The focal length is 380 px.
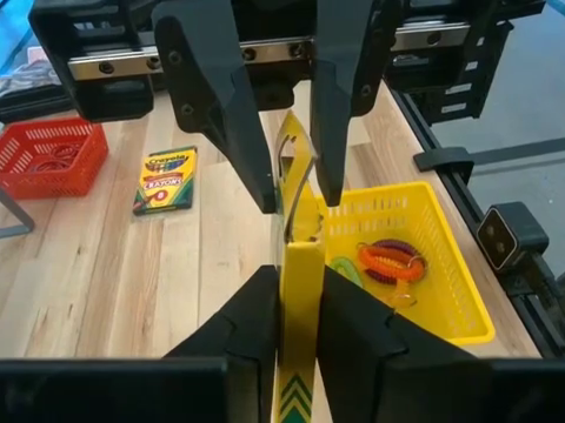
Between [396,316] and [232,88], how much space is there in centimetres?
9.1

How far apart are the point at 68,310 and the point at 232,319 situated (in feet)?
1.262

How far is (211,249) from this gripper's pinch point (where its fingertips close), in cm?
31.1

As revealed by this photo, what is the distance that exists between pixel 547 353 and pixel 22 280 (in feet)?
1.689

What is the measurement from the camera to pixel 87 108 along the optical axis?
0.171m

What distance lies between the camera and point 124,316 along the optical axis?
0.369 metres

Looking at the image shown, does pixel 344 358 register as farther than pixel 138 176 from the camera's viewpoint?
No

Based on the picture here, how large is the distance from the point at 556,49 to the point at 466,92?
1.809 m

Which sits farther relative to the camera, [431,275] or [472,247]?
[472,247]

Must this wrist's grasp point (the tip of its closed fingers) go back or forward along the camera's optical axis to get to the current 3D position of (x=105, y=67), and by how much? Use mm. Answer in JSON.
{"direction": "forward", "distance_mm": 46}

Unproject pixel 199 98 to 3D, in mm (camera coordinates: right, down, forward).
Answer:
(-35, -47, 156)

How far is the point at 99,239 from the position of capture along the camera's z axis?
1.446ft

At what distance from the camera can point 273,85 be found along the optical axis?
0.182 meters

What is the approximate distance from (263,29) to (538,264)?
281 mm

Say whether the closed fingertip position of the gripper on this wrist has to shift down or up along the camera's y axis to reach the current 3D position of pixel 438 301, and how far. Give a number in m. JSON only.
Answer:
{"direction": "down", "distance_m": 0.056}

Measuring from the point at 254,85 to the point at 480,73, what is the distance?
25.61 inches

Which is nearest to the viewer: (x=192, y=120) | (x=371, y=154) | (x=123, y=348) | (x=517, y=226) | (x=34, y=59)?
(x=192, y=120)

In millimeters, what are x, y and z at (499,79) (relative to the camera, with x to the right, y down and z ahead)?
(1067, -653, 1931)

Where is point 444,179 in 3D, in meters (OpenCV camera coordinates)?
(0.179, -0.036, 0.432)

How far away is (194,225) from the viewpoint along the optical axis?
0.436 metres

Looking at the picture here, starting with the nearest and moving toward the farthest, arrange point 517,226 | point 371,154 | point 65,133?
1. point 517,226
2. point 371,154
3. point 65,133

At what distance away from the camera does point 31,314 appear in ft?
1.256

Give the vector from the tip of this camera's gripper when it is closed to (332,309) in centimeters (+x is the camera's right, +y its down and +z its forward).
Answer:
(0.7, 0.1, -2.8)

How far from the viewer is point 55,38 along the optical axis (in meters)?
0.144

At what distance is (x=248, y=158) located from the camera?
0.119 m

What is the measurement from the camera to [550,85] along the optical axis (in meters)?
1.851
